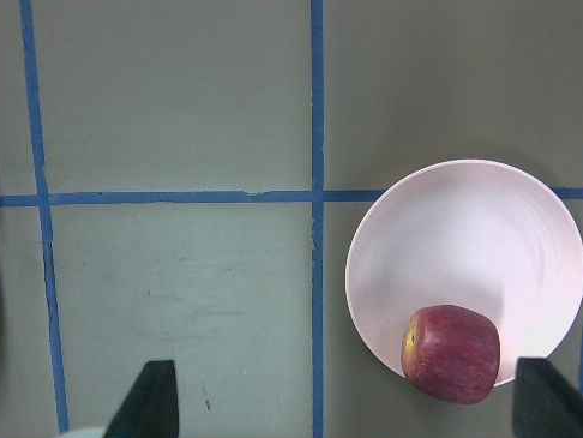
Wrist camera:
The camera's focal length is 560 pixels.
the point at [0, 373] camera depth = 517 millimetres
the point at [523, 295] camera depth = 481 millimetres
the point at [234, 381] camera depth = 509 millimetres
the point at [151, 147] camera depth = 482 millimetres
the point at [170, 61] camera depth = 471 millimetres
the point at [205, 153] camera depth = 480 millimetres
